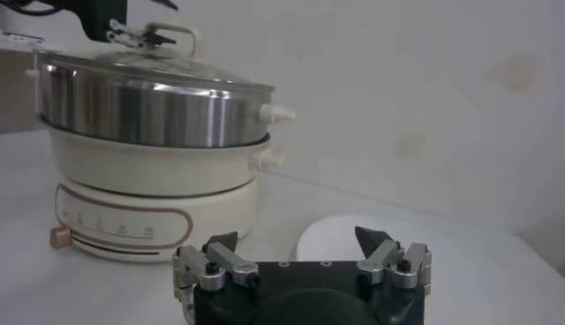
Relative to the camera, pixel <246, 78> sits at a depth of 711 mm.
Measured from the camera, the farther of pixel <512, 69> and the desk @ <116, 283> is pixel <512, 69>.
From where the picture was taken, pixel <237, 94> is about 332 mm away.
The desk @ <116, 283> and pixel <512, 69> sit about 740 mm from each other.
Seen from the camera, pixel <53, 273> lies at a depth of 308 mm.
